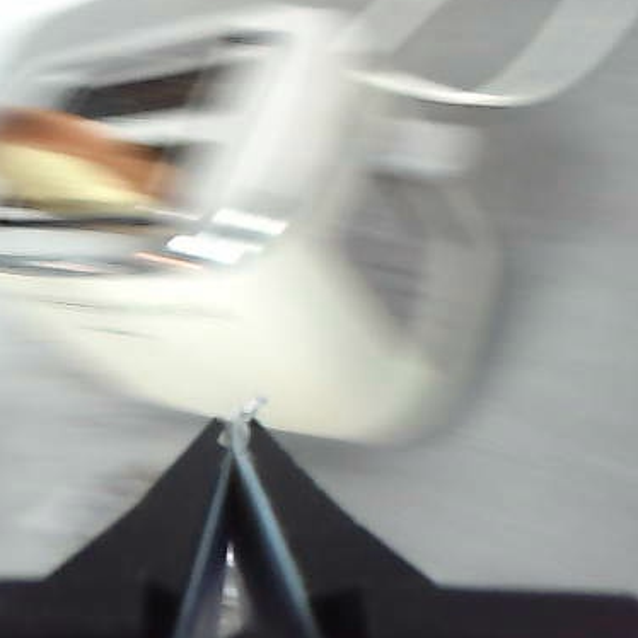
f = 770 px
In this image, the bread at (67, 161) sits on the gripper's left.
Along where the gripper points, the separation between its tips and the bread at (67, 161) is 23 cm.
